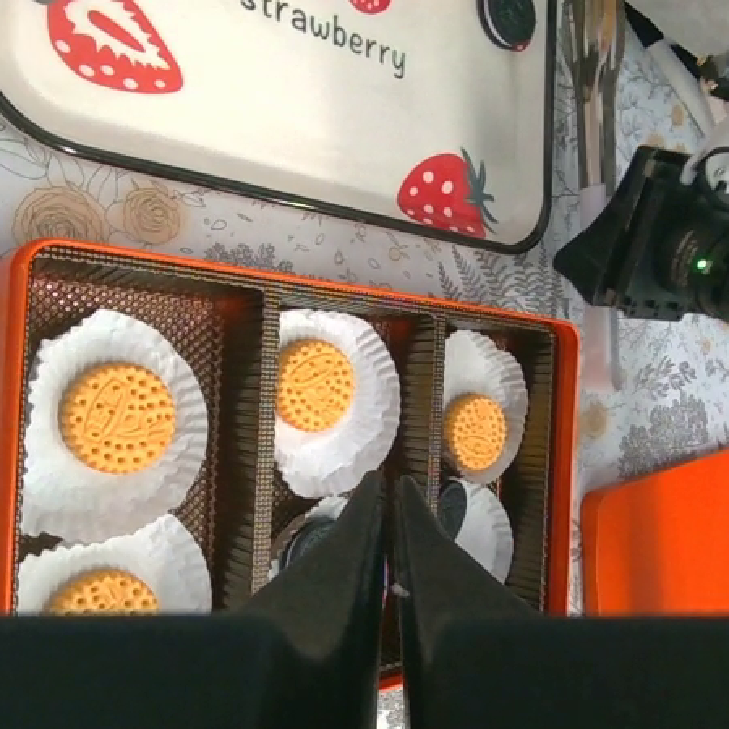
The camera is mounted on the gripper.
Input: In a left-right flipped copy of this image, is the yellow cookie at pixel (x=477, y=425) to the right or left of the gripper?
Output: left
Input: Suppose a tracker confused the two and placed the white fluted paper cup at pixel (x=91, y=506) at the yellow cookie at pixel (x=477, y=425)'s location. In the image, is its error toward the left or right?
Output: right
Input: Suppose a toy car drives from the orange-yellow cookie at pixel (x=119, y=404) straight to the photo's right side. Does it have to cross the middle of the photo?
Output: yes
